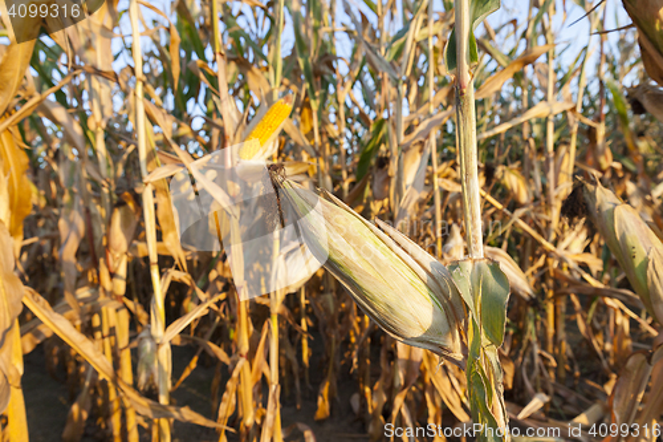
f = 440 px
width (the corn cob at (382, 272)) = 7.8 cm.
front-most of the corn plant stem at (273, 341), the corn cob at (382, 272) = The corn cob.
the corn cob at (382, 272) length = 23.9 cm.
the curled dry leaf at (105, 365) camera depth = 74.3 cm.
